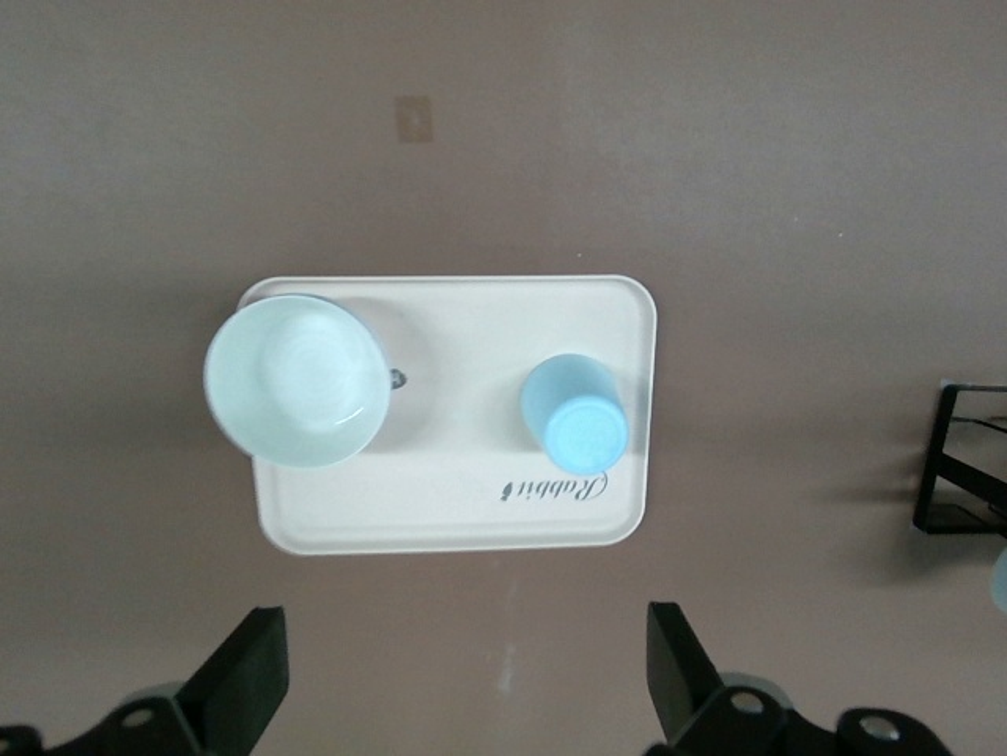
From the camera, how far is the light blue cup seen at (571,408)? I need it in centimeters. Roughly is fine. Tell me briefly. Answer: The light blue cup seen at (571,408) lies at roughly 39 centimeters from the camera.
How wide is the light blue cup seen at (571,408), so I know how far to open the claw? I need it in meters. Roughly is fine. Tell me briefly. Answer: Edge to edge, the light blue cup seen at (571,408) spans 0.06 meters.
